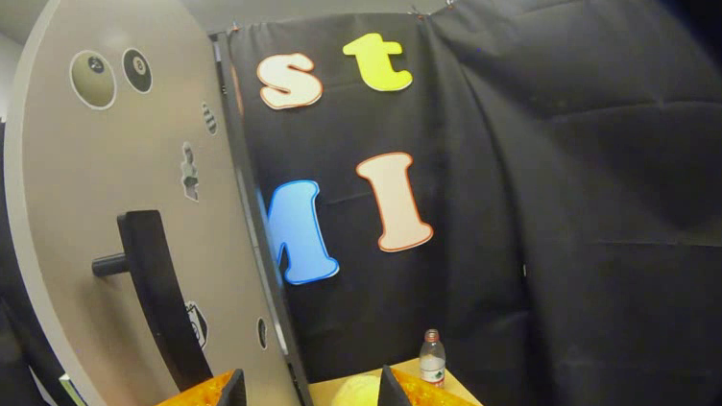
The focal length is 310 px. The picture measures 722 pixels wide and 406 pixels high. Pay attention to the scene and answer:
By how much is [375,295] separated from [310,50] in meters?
0.84

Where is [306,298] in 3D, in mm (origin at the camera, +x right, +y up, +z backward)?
(-141, -291, -790)

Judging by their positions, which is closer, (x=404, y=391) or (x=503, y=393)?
(x=404, y=391)

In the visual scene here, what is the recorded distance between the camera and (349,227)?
2.681ft

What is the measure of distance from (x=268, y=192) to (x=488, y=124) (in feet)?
2.11

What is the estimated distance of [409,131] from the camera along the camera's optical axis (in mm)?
853

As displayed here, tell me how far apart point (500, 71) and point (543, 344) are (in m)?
0.86

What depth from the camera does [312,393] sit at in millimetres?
670

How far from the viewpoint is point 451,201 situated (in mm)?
834

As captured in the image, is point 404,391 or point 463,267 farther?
point 463,267

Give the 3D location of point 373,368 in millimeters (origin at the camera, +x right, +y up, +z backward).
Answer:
(51, -545, -800)

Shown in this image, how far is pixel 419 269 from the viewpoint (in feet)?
2.72

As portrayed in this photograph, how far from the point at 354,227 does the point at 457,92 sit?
0.54m

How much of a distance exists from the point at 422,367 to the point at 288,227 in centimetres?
50.7

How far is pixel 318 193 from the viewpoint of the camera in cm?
81.4

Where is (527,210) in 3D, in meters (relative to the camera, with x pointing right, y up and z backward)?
(0.439, -0.006, -0.748)

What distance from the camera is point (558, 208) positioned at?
679mm

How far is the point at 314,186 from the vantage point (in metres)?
0.81

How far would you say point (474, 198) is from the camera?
2.686 ft

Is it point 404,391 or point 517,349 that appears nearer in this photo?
point 404,391

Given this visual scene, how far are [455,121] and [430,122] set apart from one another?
0.07m
